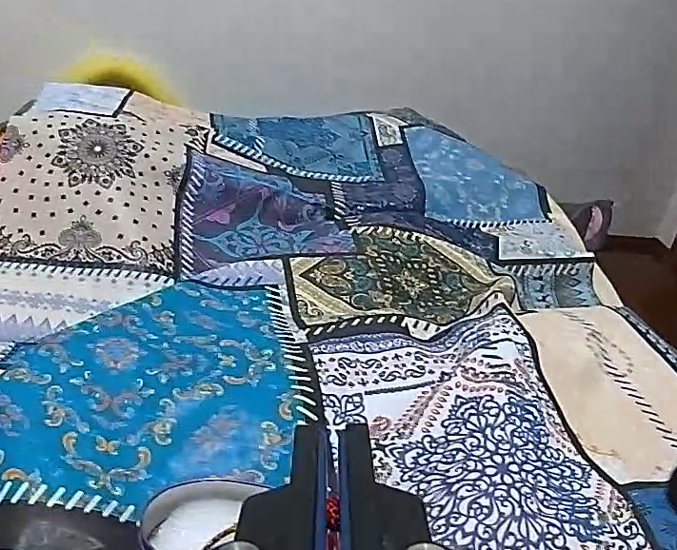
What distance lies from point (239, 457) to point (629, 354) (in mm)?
353

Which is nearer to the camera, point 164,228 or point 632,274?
point 164,228

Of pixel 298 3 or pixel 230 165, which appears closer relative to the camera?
pixel 230 165

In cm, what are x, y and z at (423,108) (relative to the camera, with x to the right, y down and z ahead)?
(24.7, -48.9, 165.4)

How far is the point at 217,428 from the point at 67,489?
0.101m

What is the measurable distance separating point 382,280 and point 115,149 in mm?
338

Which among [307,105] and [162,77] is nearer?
[162,77]

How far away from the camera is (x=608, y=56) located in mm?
1696

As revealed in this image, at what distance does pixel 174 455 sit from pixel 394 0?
1427mm

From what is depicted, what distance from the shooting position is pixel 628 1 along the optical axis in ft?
5.241

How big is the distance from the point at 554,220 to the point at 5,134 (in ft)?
2.467

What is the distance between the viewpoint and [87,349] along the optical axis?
0.363m

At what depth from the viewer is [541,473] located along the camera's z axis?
1.005 feet

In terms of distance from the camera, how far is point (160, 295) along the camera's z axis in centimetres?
46.2

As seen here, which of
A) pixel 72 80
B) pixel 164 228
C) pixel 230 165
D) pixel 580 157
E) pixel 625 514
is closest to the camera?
pixel 625 514

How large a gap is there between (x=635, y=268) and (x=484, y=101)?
3.275 feet

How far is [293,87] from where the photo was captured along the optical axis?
152.0 centimetres

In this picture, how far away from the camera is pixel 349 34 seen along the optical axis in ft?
4.837

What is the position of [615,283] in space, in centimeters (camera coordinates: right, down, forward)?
(102.5, 2.3, 199.8)

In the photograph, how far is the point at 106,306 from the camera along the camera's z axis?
1.765ft

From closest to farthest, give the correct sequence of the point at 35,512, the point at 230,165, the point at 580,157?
the point at 35,512
the point at 230,165
the point at 580,157

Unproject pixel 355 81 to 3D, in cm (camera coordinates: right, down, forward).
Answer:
(4.7, -53.4, 155.5)

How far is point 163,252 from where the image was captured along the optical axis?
1.969 ft
